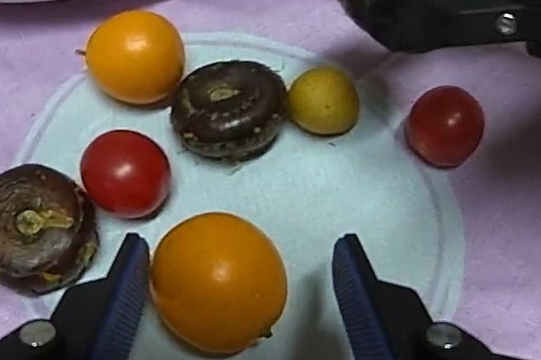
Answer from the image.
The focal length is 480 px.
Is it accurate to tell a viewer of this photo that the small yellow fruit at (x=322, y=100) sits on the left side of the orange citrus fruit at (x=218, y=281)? No
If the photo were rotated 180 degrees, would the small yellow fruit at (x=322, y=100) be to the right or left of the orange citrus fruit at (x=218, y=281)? Left
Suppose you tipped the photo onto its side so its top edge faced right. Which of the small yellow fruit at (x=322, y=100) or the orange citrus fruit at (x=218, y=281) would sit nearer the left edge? The orange citrus fruit
